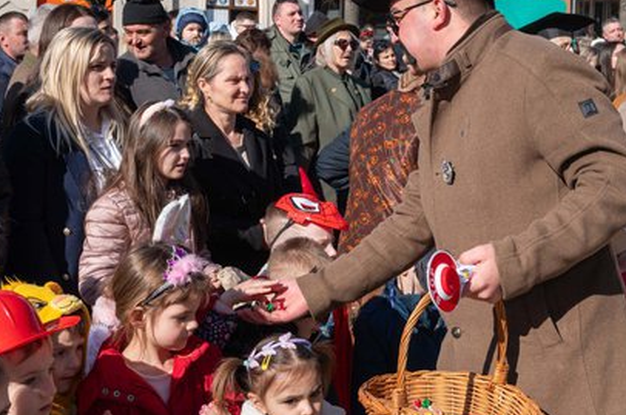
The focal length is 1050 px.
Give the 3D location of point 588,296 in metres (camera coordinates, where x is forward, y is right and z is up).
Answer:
(2.80, 0.73, -0.24)

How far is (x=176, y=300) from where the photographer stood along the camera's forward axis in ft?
12.1

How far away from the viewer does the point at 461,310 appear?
10.0 ft

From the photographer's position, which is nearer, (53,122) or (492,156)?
(492,156)

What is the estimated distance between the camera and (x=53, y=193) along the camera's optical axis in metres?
4.56

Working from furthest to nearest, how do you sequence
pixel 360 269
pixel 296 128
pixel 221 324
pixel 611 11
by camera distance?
pixel 611 11 → pixel 296 128 → pixel 221 324 → pixel 360 269

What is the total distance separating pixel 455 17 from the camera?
2905mm

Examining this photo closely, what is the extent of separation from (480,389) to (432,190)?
581mm

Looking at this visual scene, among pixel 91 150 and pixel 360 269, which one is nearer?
pixel 360 269

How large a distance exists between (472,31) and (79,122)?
2.36m

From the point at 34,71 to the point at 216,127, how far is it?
1361 millimetres

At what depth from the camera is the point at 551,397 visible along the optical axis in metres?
2.83

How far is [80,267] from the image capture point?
440 cm

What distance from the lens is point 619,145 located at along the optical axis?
8.54 ft

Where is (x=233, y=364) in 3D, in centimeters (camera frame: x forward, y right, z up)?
(369, -28, -55)

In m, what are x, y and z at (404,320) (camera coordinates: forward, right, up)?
(4.24, 0.37, -0.45)

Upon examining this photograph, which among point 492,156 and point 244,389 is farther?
point 244,389

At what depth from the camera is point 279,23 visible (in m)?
8.72

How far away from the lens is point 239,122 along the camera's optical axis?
5463mm

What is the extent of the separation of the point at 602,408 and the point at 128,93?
429cm

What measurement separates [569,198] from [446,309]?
1.36 feet

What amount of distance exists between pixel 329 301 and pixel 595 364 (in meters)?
0.89

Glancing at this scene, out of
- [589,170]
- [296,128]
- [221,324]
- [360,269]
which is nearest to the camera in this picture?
[589,170]
